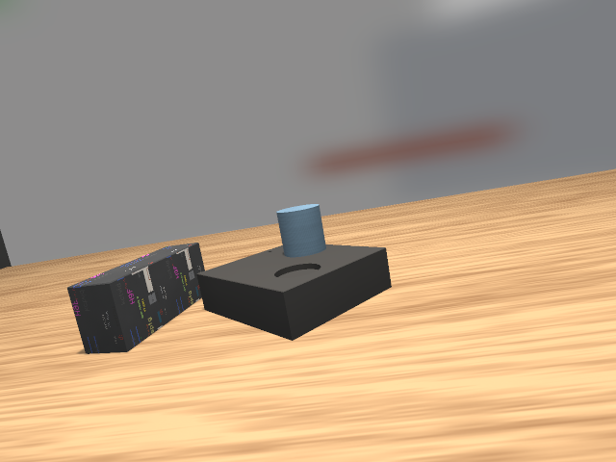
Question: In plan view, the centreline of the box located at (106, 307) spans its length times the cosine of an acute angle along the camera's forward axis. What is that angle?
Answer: 16°.

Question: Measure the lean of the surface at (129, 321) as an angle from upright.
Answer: 0°.

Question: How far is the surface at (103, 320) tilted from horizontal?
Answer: 90°.

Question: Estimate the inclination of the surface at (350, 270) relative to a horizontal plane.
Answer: 90°.

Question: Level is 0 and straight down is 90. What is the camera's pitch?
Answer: 9°.

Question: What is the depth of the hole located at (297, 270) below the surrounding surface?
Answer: 0.2 in.

